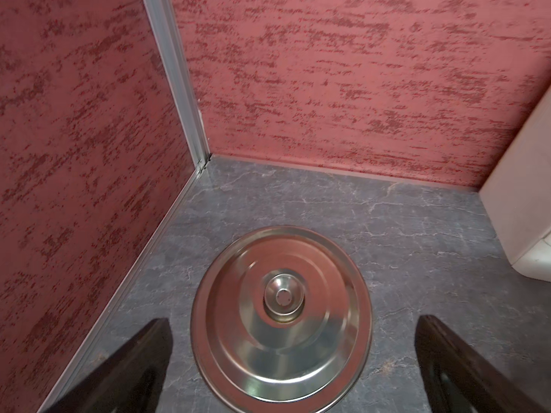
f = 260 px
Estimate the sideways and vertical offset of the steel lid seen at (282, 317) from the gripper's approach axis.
The alignment correction needed for the steel lid seen at (282, 317) in gripper coordinates is 1.6 centimeters to the left and 23.5 centimeters down.

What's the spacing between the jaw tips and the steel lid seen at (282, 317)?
Around 29.8 centimeters to the steel lid seen at (282, 317).

